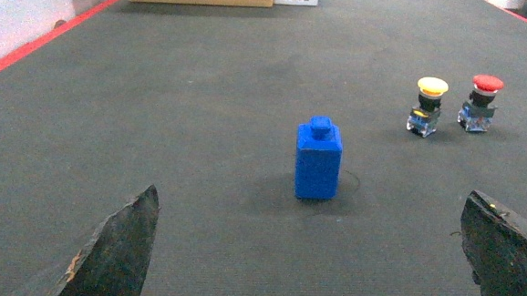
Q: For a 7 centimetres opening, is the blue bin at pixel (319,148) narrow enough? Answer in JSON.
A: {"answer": true}
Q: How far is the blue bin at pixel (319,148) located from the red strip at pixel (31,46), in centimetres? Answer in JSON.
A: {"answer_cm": 77.9}
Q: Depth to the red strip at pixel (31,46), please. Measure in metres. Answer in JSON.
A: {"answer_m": 0.832}
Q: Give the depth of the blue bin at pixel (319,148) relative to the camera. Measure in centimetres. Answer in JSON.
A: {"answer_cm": 38.2}
